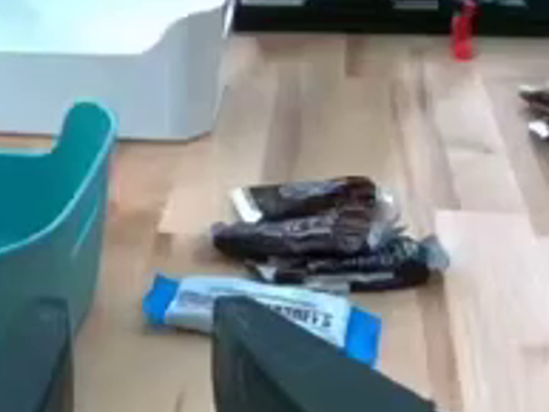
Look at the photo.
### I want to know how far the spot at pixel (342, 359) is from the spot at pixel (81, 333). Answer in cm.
Just about 30.1 cm.

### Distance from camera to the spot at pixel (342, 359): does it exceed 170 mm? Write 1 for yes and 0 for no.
0

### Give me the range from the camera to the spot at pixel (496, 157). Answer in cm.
Depth: 54.1 cm.

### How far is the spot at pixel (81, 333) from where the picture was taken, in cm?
It's 37.6 cm away.

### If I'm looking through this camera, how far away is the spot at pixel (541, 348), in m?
About 0.389 m.

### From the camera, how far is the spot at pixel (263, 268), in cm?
41.7 cm from the camera.

